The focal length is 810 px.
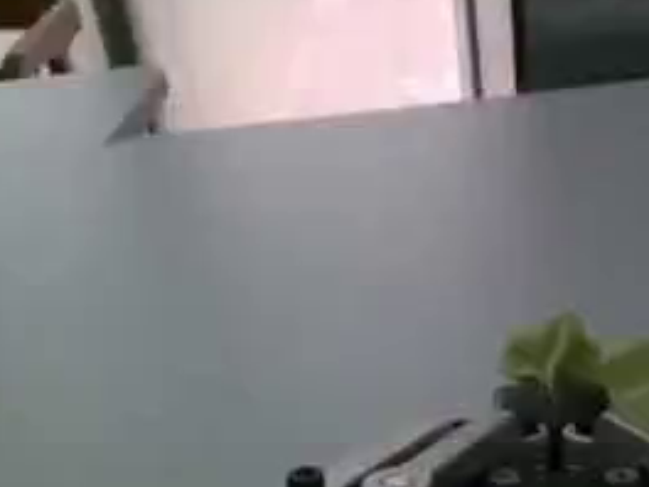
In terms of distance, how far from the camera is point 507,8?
0.964 meters

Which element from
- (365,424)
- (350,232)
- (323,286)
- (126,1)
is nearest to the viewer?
(365,424)

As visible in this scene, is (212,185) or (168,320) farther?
(212,185)

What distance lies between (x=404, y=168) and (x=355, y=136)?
0.070 m

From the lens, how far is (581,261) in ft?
1.155

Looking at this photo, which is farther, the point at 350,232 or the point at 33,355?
the point at 350,232

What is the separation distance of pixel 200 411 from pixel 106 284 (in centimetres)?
12.4

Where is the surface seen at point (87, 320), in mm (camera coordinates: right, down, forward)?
(-98, 33, 381)

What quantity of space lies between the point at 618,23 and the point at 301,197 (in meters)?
0.754

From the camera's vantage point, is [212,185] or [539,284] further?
[212,185]

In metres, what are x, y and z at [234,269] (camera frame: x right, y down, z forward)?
(-0.040, 0.012, 0.402)

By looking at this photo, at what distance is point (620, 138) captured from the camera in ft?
1.539

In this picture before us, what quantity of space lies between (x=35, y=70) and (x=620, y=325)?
118.3cm

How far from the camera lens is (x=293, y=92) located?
1.754 meters

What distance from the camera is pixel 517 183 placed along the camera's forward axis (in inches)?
17.12

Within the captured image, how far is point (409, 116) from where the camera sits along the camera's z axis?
560mm

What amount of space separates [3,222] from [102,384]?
19.6cm

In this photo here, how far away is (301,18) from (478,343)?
1460mm

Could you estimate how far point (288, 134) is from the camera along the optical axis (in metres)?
0.563

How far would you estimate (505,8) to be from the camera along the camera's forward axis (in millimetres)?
964

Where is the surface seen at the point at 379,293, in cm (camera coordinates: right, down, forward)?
(2.5, 2.2, 35.8)

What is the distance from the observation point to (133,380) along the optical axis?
33.4 cm

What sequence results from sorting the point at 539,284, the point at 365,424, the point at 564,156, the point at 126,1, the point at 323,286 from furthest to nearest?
the point at 126,1 > the point at 564,156 > the point at 323,286 > the point at 539,284 > the point at 365,424
